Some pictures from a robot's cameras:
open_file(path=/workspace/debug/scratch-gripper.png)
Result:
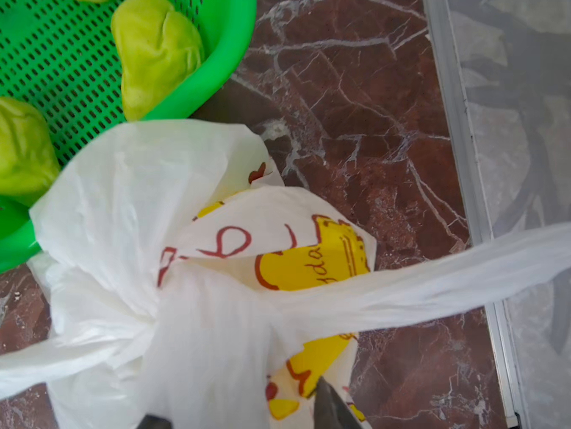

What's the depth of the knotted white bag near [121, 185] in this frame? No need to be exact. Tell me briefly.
About 9 centimeters.
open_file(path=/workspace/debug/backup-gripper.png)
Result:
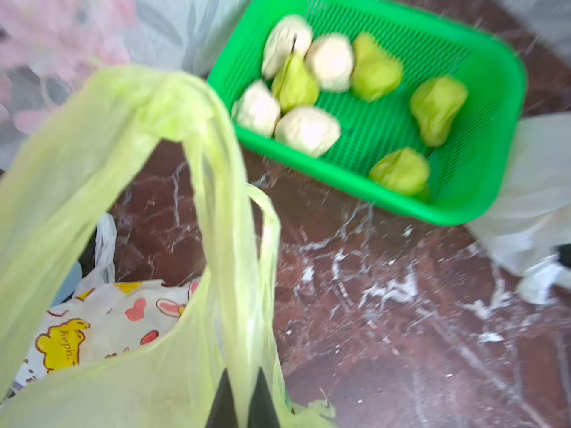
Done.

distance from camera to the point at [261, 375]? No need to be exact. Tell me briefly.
Roughly 9 centimeters from the viewpoint.
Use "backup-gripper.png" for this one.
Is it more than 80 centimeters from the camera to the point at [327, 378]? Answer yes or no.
no
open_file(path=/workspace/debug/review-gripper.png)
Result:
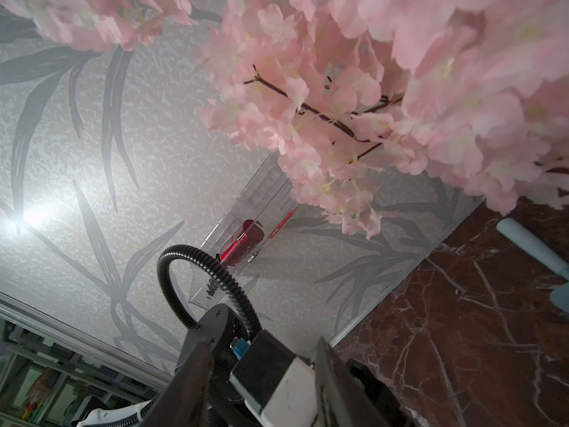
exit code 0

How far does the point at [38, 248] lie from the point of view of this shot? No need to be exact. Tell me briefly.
Close to 52 centimeters.
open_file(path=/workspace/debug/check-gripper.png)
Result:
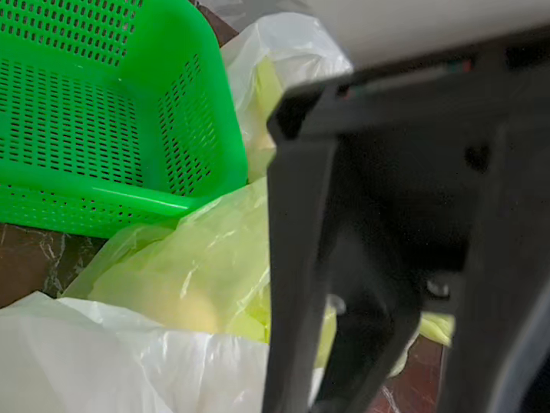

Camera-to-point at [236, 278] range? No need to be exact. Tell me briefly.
Around 33 centimeters.
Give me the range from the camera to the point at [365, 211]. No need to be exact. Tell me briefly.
14 centimeters.
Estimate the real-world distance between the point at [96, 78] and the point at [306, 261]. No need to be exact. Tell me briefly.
47 centimeters
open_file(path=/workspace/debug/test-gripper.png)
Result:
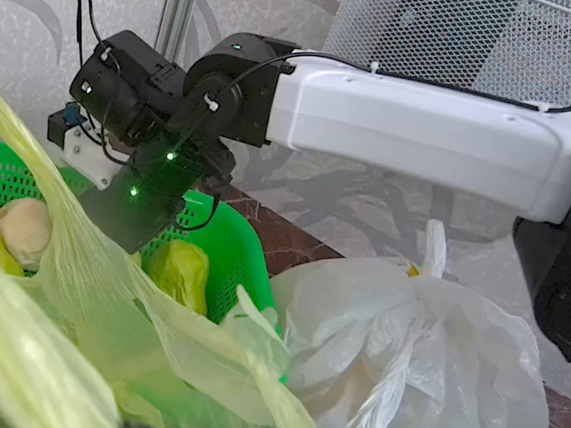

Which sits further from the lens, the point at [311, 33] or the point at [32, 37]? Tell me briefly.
The more distant is the point at [311, 33].
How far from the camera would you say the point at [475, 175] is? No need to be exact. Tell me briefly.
The point at [475, 175] sits about 39 centimeters away.
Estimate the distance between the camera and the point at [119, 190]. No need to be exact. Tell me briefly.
The camera is 44 centimeters from the point at [119, 190].
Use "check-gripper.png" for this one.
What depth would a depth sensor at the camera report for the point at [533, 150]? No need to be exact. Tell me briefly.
Estimated at 10 centimeters.
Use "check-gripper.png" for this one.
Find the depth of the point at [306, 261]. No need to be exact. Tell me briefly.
Roughly 12 centimeters.
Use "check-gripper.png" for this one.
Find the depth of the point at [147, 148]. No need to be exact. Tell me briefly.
51 centimeters, roughly.
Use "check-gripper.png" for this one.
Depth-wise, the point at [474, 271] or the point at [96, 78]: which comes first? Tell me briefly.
Closer: the point at [474, 271]
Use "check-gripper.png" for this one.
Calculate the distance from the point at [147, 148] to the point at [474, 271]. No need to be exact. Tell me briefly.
45 centimeters or so.
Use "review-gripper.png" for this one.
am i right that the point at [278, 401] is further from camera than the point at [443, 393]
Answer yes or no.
no
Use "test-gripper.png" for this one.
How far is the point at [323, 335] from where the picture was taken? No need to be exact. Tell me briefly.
It's about 50 centimeters away.
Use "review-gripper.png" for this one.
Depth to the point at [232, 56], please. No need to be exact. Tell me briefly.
Estimated at 22 centimeters.
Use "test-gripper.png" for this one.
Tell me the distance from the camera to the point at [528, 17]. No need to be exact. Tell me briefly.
Close to 67 centimeters.
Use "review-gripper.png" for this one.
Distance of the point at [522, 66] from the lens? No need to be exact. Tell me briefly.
Somewhere near 10 centimeters.
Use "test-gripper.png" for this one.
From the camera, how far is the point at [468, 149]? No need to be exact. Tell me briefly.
I'd estimate 38 centimeters.
